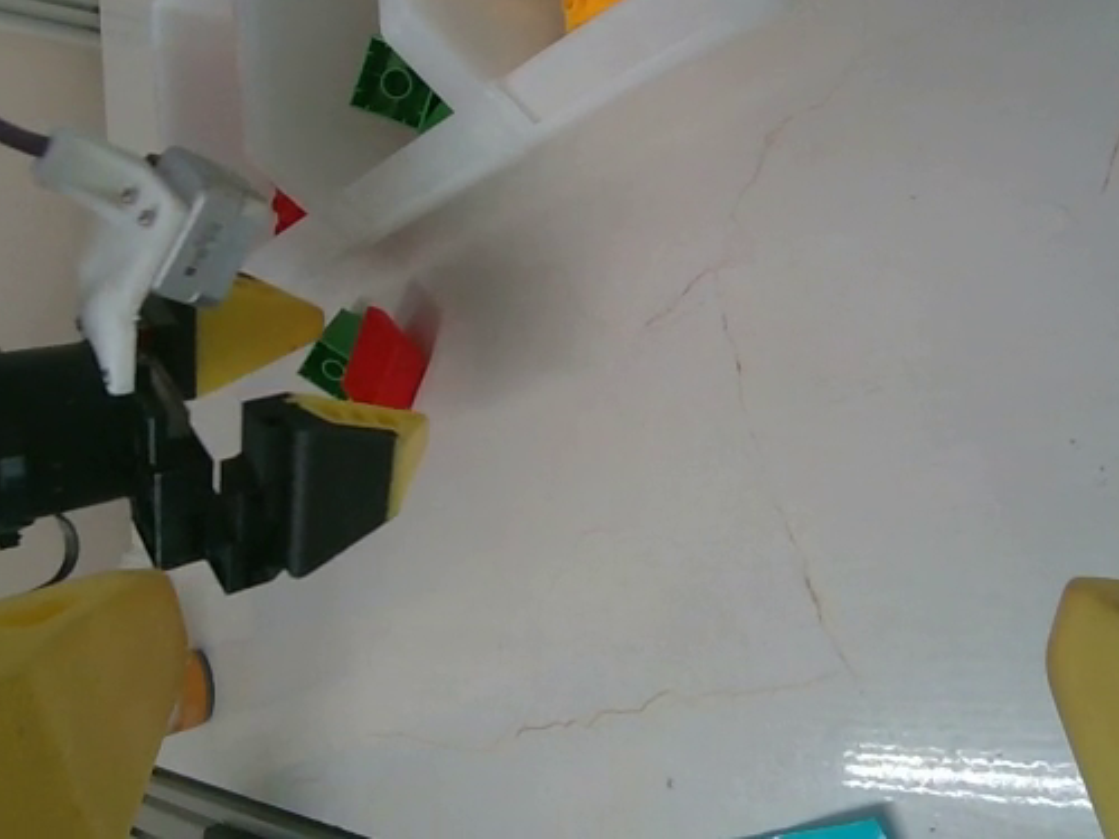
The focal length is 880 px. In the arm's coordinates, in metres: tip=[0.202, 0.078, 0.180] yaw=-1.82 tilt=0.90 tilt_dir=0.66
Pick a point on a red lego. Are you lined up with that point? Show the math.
Red lego: pixel (390, 361)
Going straight down, the gripper lands at: (1106, 456)
Offset right in the image: about -0.297 m
Offset up in the image: about 0.016 m
Image right, in the arm's axes = (cos(yaw), sin(yaw)) = (cos(-1.82), sin(-1.82)) = (-0.247, -0.969)
Image up, in the arm's axes = (-sin(yaw), cos(yaw)) = (0.969, -0.247)
Move = offset right * image right + offset up * image up = -0.297 * (-0.247, -0.969) + 0.016 * (0.969, -0.247) = (0.089, 0.284) m
Goal = tip + move = (0.202, 0.078) + (0.089, 0.284) = (0.291, 0.362) m
Distance to move = sqrt(0.089^2 + 0.284^2) = 0.298 m
Lined up (within 0.02 m)? 0.298 >= 0.02, so no
